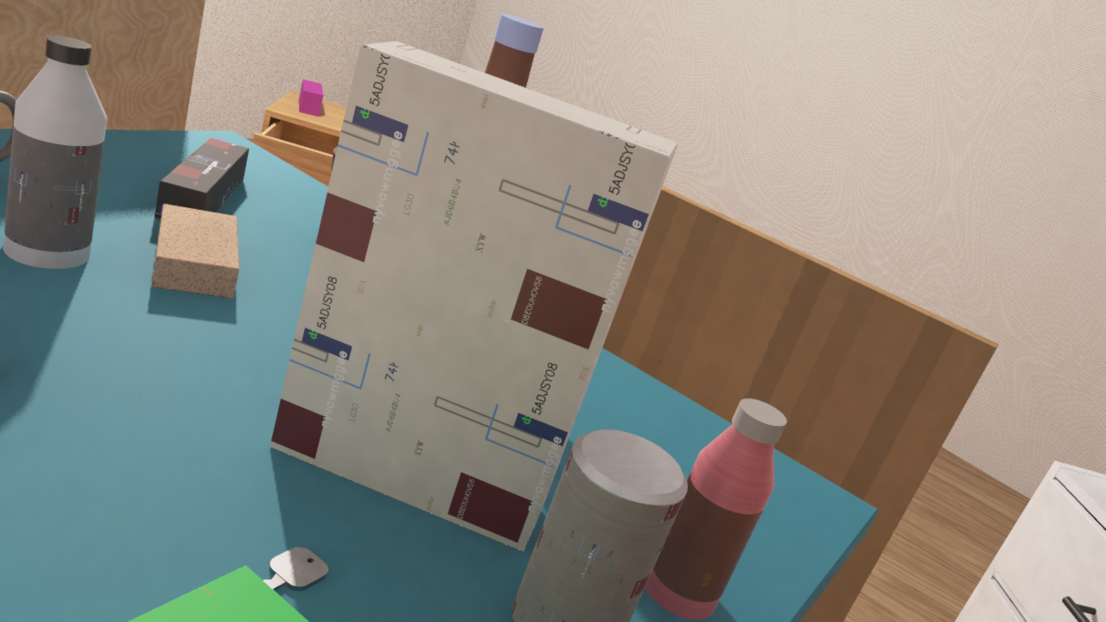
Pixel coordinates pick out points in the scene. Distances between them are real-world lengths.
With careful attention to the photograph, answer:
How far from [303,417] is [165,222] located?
1.039 ft

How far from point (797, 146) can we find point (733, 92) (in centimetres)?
38.4

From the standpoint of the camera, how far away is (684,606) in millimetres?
573

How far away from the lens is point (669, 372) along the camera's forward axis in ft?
3.75

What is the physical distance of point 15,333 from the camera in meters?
0.63

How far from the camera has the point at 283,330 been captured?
0.75 metres

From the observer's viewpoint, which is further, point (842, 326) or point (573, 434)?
point (842, 326)

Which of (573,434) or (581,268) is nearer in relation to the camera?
(581,268)

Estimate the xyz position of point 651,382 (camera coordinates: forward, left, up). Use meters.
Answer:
(0.886, -0.096, -0.070)

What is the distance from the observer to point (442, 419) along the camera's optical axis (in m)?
0.57

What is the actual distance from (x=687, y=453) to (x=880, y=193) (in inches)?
117.65

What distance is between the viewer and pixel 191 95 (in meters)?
3.89

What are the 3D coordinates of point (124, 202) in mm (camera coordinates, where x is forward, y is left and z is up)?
(884, 419, 106)

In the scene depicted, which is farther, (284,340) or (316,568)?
(284,340)

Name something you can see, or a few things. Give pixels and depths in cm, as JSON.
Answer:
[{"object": "bottle", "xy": [718, 513], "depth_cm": 54.7}]

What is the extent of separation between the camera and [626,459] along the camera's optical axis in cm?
48.6

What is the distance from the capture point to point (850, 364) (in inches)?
39.93

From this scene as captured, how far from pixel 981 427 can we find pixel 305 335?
3271mm
